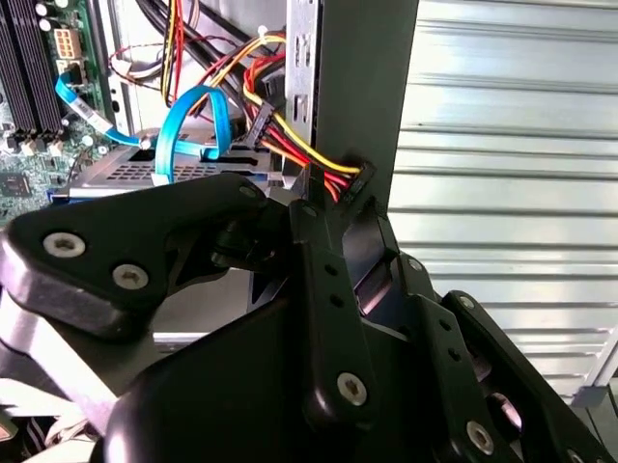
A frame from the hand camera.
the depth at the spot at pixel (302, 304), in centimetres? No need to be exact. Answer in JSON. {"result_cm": 8}
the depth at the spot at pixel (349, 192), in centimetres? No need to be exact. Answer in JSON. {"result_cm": 16}
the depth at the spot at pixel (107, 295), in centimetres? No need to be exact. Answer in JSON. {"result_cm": 6}
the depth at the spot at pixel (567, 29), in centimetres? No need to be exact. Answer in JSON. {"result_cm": 30}
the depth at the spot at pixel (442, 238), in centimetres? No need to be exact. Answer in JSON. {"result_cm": 39}
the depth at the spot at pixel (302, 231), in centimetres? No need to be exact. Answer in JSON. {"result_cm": 11}
